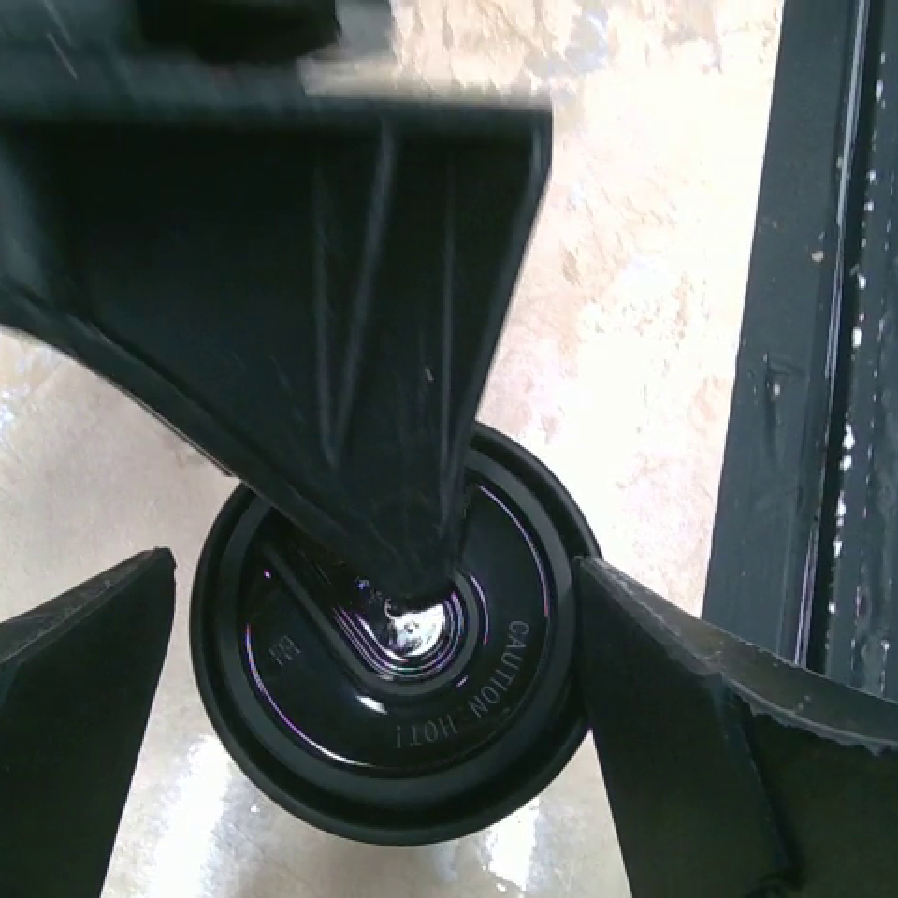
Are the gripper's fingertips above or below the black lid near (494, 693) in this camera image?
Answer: above
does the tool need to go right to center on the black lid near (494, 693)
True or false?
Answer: true
